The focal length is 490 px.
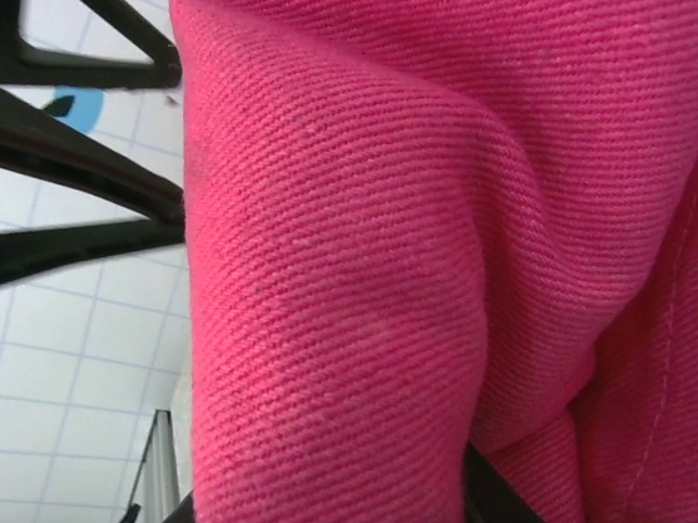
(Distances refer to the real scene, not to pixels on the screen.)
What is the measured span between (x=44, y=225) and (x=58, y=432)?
10.61 inches

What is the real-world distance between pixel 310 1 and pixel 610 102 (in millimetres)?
45

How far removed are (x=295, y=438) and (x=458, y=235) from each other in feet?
0.111

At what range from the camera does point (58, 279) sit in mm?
579

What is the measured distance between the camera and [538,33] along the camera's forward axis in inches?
2.66

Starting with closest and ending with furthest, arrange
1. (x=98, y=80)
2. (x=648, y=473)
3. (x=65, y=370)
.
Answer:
(x=648, y=473) → (x=98, y=80) → (x=65, y=370)

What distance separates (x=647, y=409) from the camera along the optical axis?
3.44 inches

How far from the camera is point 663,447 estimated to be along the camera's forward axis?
85 millimetres

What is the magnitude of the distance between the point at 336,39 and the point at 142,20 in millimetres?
149

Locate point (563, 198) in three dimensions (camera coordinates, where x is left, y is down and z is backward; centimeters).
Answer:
(-3.2, -0.9, -7.3)

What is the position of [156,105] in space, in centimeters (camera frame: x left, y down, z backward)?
(22.9, -18.4, -58.1)

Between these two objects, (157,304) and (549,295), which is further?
(157,304)

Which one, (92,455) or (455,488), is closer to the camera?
(455,488)

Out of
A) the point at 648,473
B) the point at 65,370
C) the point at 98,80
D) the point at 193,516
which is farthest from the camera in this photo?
the point at 65,370

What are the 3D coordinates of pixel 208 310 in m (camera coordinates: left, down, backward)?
(0.018, 0.006, -0.064)

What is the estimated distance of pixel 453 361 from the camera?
0.065 m

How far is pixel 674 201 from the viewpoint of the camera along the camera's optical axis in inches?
2.89

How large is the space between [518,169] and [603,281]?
22mm

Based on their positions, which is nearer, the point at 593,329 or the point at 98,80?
the point at 593,329

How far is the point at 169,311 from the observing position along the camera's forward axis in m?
0.639

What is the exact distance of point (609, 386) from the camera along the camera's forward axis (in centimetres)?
9.3

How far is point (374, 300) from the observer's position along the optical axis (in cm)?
6.1
